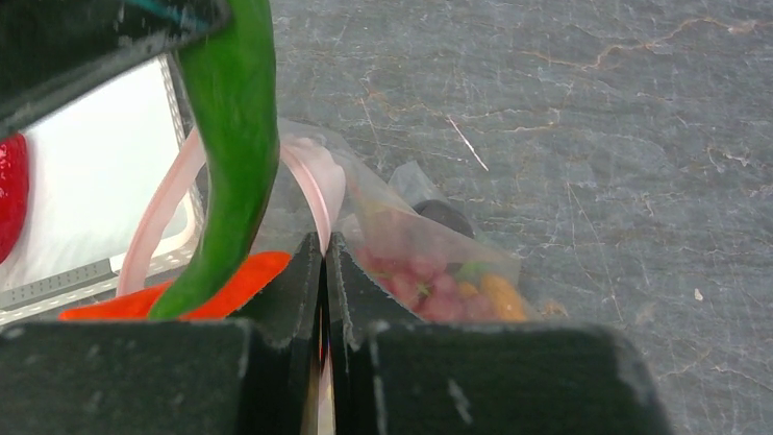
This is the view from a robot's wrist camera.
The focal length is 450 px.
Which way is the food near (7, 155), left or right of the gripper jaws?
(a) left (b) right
a
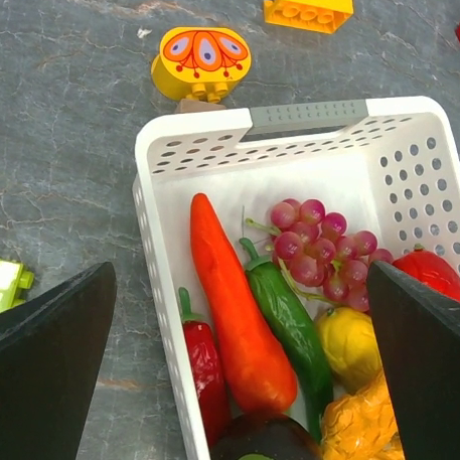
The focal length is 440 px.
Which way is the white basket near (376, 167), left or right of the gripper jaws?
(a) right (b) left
a
